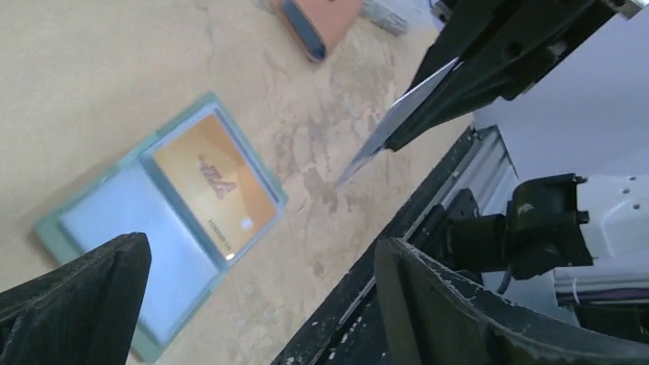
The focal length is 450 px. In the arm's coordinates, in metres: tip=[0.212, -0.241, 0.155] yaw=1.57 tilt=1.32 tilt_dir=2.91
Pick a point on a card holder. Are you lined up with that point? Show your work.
Card holder: at (315, 5)
Going straight down, the gripper lands at: (95, 288)
Offset right in the picture ~ 0.147 m
Offset up in the picture ~ 0.264 m
Picture right, in the arm's axes = (cos(yaw), sin(yaw)) = (cos(1.57), sin(1.57)) = (0.001, 1.000)
Picture up, in the arm's axes = (-sin(yaw), cos(yaw)) = (-1.000, 0.001)
Move = offset right * picture right + offset up * picture up = 0.147 * (0.001, 1.000) + 0.264 * (-1.000, 0.001) = (-0.264, 0.147) m
New position = tip + move = (0.212, -0.241) + (-0.264, 0.147) = (-0.052, -0.094) m
Distance to move = sqrt((-0.264)**2 + 0.147**2) = 0.302 m
Lined up (within 0.02 m)? 0.302 >= 0.02, so no
